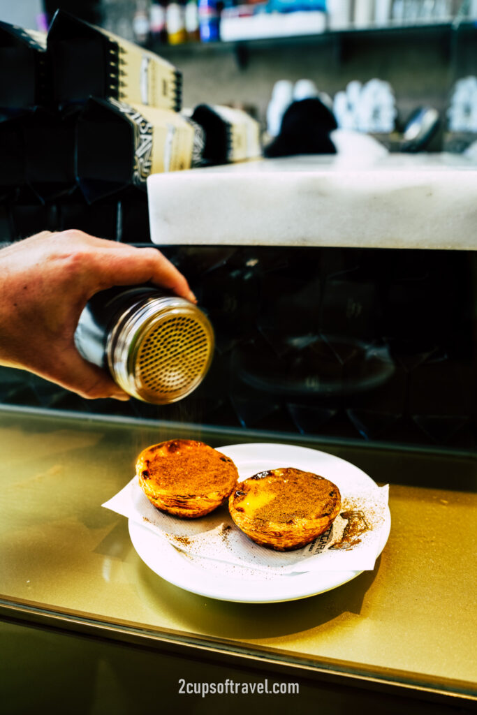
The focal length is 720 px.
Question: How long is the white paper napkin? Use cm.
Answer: 18.9 cm.

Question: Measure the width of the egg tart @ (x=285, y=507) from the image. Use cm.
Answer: 7.4 cm.

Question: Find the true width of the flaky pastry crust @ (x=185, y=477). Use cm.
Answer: 7.0 cm.

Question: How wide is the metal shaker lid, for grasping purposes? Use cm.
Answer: 7.1 cm.

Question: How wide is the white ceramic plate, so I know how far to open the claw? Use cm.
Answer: 14.3 cm.

